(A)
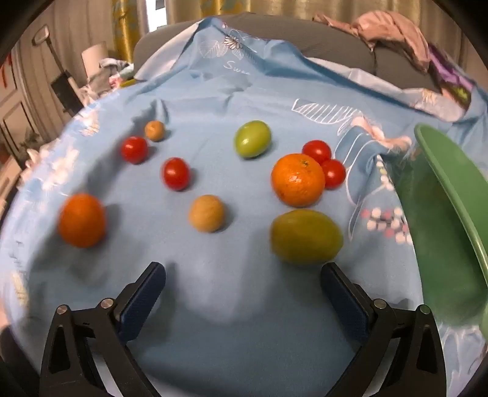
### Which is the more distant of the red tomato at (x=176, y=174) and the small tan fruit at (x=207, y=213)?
Depth comparison of the red tomato at (x=176, y=174) and the small tan fruit at (x=207, y=213): the farther is the red tomato.

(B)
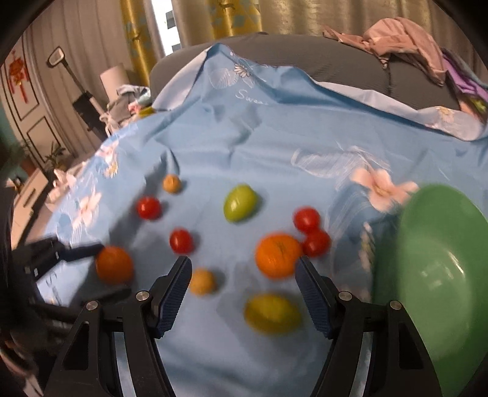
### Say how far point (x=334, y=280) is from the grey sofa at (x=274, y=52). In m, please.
The distance separating point (x=334, y=280) and the grey sofa at (x=274, y=52) is roughly 0.515m.

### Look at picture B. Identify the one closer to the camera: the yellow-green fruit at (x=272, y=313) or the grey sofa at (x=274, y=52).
Comparing the yellow-green fruit at (x=272, y=313) and the grey sofa at (x=274, y=52), the smaller distance from the camera belongs to the yellow-green fruit.

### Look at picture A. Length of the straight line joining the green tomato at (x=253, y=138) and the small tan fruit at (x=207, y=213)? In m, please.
The distance from the green tomato at (x=253, y=138) to the small tan fruit at (x=207, y=213) is 0.090m.

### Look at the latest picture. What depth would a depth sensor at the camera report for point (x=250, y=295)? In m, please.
The camera is separated from point (x=250, y=295) by 0.158m.

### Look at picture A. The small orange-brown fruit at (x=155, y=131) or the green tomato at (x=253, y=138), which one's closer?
Out of the green tomato at (x=253, y=138) and the small orange-brown fruit at (x=155, y=131), closest to the camera is the green tomato.

